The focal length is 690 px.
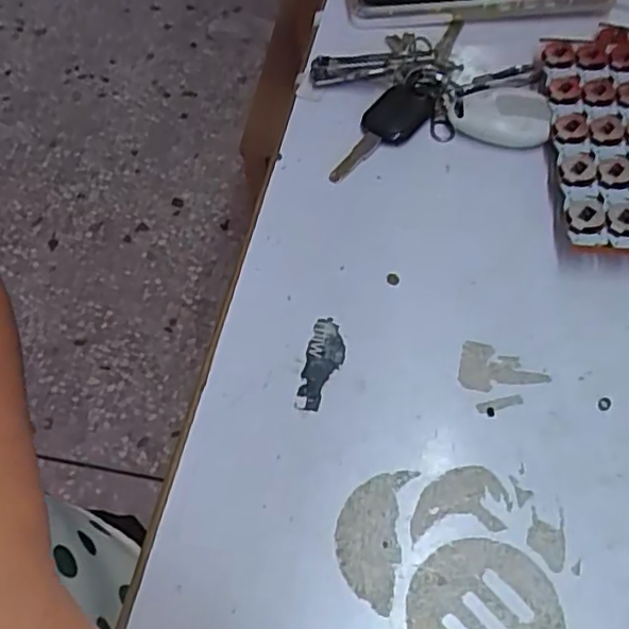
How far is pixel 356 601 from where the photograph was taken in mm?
246

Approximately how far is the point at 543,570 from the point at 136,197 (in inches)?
48.98

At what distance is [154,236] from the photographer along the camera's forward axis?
132.9cm

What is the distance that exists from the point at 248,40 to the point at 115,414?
36.48 inches

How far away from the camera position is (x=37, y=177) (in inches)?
55.80

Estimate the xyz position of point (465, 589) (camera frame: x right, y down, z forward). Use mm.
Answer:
(55, 99, 248)

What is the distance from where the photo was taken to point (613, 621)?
242mm

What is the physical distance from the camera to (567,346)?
0.300 metres

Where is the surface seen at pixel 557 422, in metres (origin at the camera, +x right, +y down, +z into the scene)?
(0.100, 0.045, 0.284)

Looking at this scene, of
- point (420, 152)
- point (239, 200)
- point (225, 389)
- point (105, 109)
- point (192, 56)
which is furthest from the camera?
point (192, 56)

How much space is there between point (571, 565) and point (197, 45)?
1.677 metres

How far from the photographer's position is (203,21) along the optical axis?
1.715 metres

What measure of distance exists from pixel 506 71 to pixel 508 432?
0.208 meters

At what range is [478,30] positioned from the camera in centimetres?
41.5

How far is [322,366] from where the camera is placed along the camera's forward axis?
0.972 ft

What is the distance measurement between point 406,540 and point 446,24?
0.308m

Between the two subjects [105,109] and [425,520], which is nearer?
[425,520]

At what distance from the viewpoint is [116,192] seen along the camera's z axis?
139.0 cm

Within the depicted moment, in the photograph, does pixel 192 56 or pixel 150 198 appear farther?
pixel 192 56

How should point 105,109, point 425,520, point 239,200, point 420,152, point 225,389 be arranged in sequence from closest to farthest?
point 425,520
point 225,389
point 420,152
point 239,200
point 105,109

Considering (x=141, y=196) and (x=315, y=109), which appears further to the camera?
(x=141, y=196)

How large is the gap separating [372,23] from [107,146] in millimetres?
1169

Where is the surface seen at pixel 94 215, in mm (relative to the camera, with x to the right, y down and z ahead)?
(-438, -197, 1362)
